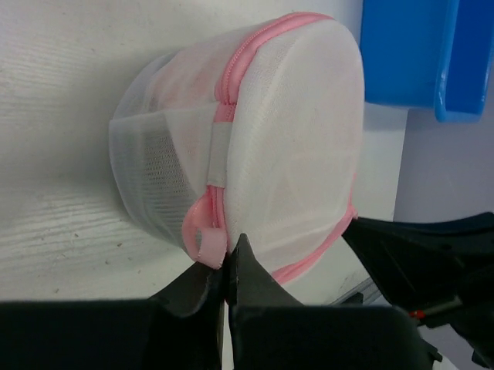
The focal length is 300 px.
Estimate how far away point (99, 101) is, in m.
0.207
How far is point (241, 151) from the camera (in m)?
0.126
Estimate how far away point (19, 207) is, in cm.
18.4
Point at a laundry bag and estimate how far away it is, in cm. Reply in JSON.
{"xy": [235, 131], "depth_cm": 12.4}
